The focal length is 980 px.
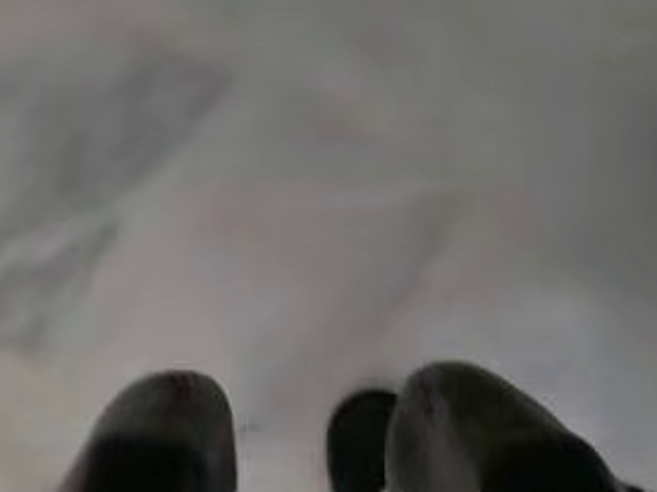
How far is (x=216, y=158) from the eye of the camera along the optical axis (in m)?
0.685

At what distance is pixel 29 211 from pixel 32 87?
3.82 inches

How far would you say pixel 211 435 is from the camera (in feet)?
0.260

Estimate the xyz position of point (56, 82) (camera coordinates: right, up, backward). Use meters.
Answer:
(-0.203, 0.120, -0.714)

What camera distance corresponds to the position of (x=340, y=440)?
64.4 centimetres

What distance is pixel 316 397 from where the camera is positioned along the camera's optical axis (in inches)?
25.73

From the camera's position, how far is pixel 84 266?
0.678m

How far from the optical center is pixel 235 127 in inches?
27.13

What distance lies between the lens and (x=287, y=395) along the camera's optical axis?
655 millimetres

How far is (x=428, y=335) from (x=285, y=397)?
0.106 metres

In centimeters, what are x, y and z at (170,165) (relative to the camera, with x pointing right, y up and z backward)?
(-11.3, 5.5, -68.6)

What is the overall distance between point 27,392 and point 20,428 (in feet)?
0.086

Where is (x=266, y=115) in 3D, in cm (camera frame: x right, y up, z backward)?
(-4.5, 9.0, -69.1)

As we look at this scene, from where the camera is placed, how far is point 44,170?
0.695 m

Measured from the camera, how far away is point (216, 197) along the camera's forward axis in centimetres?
68.0
